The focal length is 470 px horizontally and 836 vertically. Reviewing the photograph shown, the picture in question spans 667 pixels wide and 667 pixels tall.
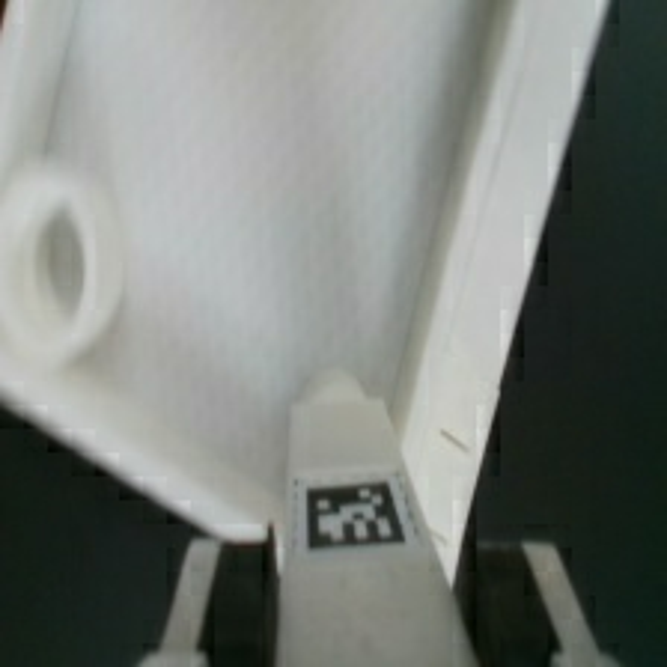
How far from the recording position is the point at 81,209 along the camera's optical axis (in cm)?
15.3

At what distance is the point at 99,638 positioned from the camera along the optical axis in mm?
189

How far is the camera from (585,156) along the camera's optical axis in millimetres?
193

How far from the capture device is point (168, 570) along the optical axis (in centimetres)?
19.0

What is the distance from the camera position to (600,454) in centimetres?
20.2

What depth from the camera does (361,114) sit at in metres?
0.182

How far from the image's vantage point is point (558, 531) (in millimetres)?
203

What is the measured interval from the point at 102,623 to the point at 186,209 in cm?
9.9

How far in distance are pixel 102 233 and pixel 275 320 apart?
0.062 meters

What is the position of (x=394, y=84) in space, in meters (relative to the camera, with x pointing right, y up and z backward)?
(0.022, 0.053, -0.182)

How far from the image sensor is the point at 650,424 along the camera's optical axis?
0.203 metres

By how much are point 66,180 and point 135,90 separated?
0.033 meters

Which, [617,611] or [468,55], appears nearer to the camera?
[468,55]

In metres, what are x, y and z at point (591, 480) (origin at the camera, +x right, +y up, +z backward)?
(0.108, -0.037, -0.203)

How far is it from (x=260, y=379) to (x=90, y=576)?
0.081 meters

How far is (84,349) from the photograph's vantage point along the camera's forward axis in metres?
0.179

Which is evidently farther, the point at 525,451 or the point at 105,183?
the point at 525,451

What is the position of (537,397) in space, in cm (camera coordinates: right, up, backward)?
(8.4, -1.6, -19.8)

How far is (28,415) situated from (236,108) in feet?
0.342

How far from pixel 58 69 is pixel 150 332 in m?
0.062
